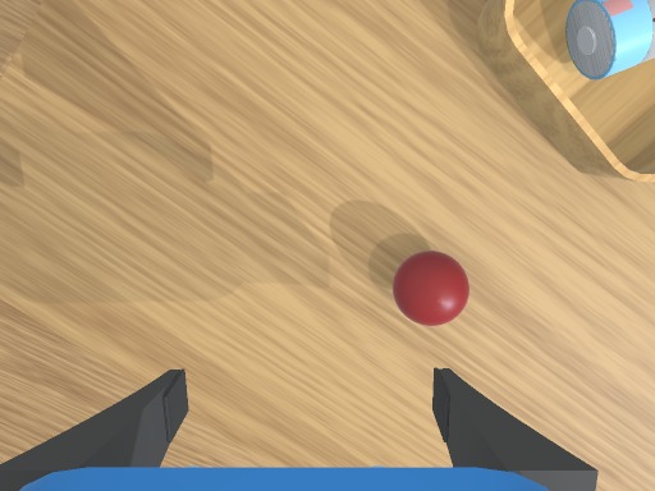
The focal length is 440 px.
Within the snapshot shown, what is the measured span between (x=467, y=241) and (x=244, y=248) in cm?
11.0

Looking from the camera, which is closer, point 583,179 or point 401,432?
point 583,179

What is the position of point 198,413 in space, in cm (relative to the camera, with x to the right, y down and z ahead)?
(-6.9, 9.1, 23.9)

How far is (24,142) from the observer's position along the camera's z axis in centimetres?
20.8

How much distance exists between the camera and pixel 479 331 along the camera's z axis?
22.9 centimetres

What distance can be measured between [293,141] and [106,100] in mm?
88

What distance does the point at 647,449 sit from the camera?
0.798 feet

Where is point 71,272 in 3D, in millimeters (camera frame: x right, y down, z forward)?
(-129, 14, 222)

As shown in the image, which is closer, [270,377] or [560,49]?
[560,49]

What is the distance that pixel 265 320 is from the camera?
0.227 meters

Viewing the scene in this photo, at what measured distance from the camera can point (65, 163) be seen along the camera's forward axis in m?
0.210

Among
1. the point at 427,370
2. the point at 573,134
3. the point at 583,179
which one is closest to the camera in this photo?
the point at 573,134

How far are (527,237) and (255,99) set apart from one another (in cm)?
14.7

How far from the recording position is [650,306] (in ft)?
0.739

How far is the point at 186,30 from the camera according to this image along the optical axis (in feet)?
0.648

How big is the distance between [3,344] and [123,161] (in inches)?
4.66

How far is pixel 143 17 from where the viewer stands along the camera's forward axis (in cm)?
19.6
